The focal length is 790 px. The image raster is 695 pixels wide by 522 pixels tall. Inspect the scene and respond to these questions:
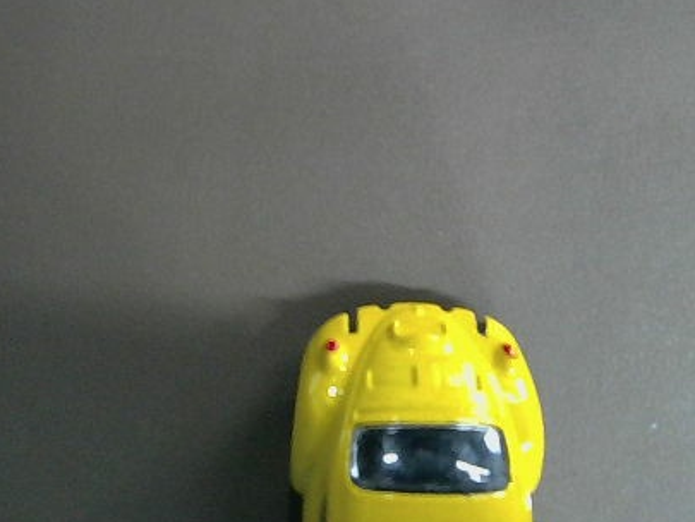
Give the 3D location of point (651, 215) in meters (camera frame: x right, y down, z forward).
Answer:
(0.062, -0.009, 0.161)

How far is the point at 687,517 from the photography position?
0.565ft

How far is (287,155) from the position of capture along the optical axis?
6.13 inches

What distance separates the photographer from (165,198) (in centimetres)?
15.6

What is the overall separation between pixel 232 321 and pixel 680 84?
0.102 m

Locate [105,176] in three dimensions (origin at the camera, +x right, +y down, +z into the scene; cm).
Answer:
(-4.7, -1.7, 15.4)

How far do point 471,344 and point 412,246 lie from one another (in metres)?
0.025

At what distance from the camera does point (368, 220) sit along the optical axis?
15.9 cm

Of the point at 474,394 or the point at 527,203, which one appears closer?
the point at 474,394

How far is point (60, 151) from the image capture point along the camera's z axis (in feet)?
0.503

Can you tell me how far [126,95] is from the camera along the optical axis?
15.2 cm

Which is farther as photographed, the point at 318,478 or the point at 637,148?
the point at 637,148

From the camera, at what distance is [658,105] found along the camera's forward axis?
0.158m

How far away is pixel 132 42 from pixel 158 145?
0.020 meters

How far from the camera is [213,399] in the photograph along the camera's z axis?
0.163 m

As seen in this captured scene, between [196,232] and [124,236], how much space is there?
0.014 m

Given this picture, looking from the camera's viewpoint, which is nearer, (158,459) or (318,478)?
(318,478)

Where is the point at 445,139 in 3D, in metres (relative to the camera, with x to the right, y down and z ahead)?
(0.019, -0.024, 0.157)

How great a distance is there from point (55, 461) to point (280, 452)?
45mm

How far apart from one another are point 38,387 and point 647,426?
125 millimetres

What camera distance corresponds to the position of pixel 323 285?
160 millimetres
